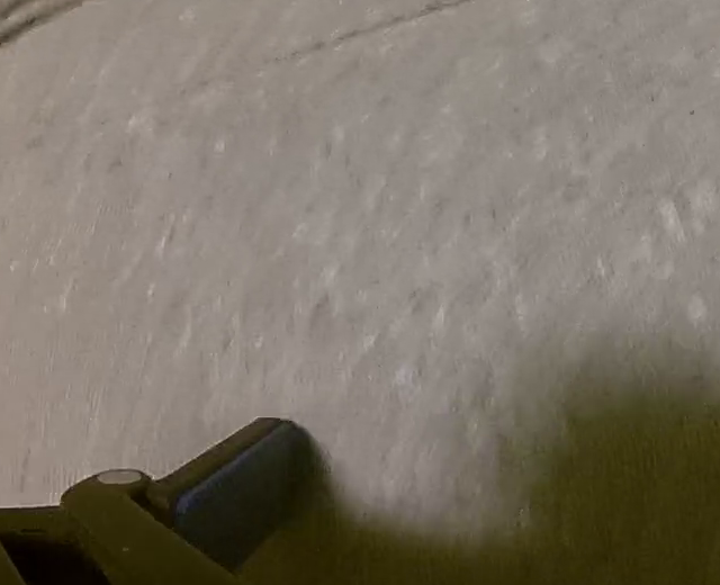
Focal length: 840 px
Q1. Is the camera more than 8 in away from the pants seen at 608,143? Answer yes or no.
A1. no

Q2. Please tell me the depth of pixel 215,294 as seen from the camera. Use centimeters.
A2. roughly 17.4 cm

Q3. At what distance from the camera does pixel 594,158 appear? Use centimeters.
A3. roughly 16.2 cm

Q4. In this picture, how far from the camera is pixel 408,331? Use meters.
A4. roughly 0.157 m

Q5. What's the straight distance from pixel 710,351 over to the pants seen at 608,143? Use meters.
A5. roughly 0.050 m

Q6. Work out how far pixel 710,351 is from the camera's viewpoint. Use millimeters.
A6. roughly 138 mm

